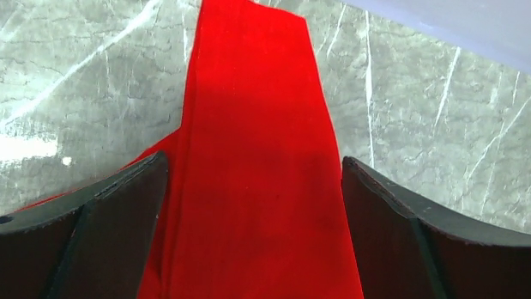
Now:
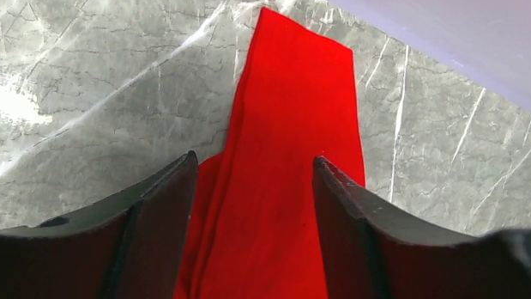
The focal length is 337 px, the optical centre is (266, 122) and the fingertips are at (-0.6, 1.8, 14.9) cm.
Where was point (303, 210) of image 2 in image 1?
[275, 182]
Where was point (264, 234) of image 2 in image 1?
[236, 210]
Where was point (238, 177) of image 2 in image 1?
[200, 153]
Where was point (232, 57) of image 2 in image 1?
[180, 36]
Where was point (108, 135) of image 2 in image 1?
[60, 120]
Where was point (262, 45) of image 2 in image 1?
[210, 22]
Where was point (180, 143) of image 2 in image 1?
[136, 123]
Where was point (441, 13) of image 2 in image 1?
out of view
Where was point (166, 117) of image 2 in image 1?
[118, 99]
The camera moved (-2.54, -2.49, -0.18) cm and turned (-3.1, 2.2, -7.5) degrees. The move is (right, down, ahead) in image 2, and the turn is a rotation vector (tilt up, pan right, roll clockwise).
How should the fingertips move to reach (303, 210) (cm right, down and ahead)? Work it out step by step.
Match in image 1: (275, 182)
Lens distortion: small
Corrected for the turn = (275, 182) rotated by (3.1, -2.2, 7.5) degrees = (255, 163)
Disparity in x = 255 − 303 = -48 px
Pixels from centre = 255 − 266 = -11 px
Depth = (focal length × move right − pixels from centre × move ahead) / disparity = (337 × (-2.54) − (-11) × (-0.18)) / (-48) = (-855.98 − 1.98) / (-48) = -857.96 / (-48) = 17.9 cm
Right of the camera = (x − centre x) × depth / focal length = (303 − 266) × 17.9 / 337 = 2.0 cm
Down from the camera = (y − centre y) × depth / focal length = (210 − 122) × 17.9 / 337 = 4.7 cm
Offset = (right, down, depth) − fingertips = (2.0, 4.7, 17.9) − (-0.6, 1.8, 14.9) = (2.6, 2.9, 3.0) cm
Between the fingers? no
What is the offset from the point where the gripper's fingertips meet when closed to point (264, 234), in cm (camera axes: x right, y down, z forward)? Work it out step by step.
Match in image 1: (236, 210)
Lens distortion: small
Corrected for the turn = (236, 210) rotated by (3.1, -2.2, 7.5) degrees = (213, 186)
Disparity in x = 213 − 264 = -51 px
Pixels from centre = 213 − 266 = -53 px
Depth = (focal length × move right − pixels from centre × move ahead) / disparity = (337 × (-2.54) − (-53) × (-0.18)) / (-51) = (-855.98 − 9.54) / (-51) = -865.52 / (-51) = 17.0 cm
Right of the camera = (x − centre x) × depth / focal length = (264 − 266) × 17.0 / 337 = -0.1 cm
Down from the camera = (y − centre y) × depth / focal length = (234 − 122) × 17.0 / 337 = 5.6 cm
Offset = (right, down, depth) − fingertips = (-0.1, 5.6, 17.0) − (-0.6, 1.8, 14.9) = (0.5, 3.8, 2.1) cm
Between the fingers? no
